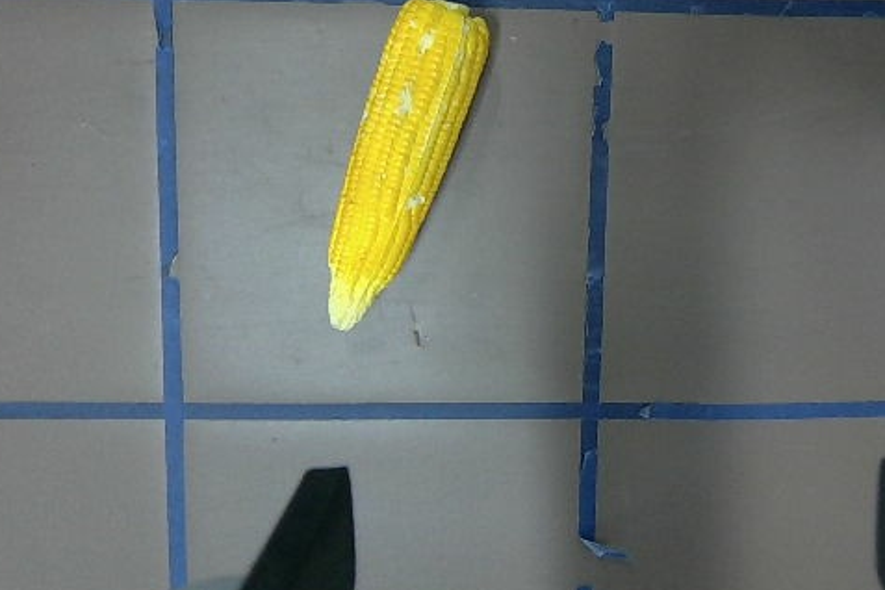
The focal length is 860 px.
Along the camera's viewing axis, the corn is 43.8 centimeters out.
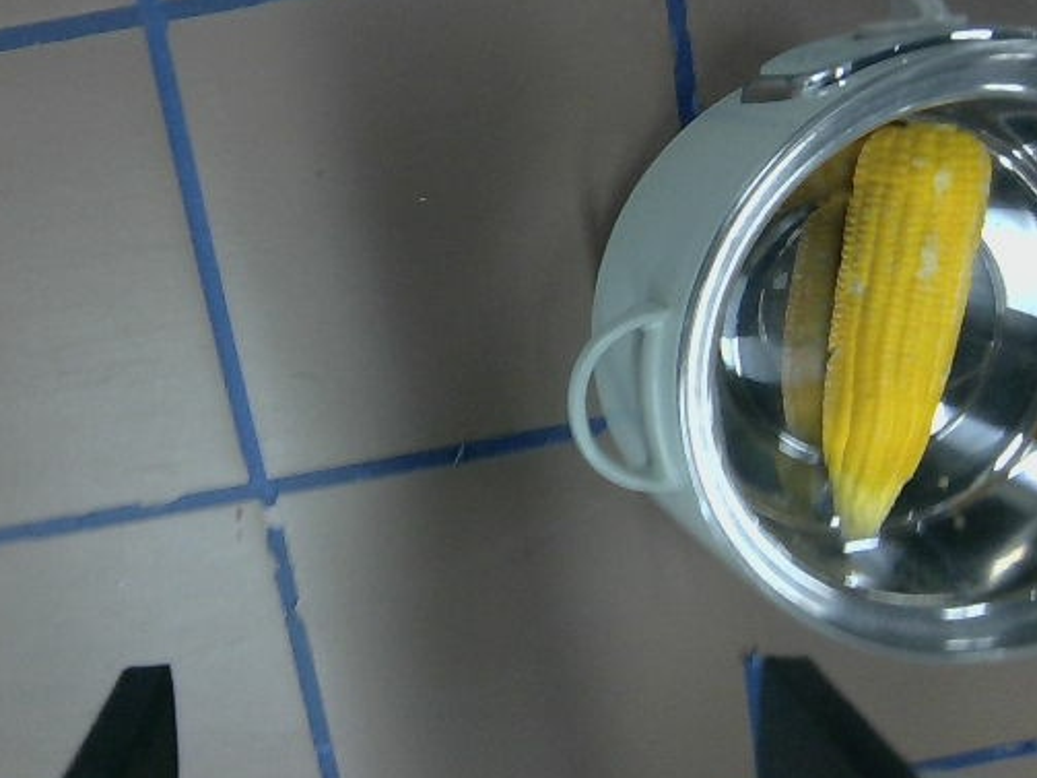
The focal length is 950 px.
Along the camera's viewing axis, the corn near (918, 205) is 38.9 centimeters out.
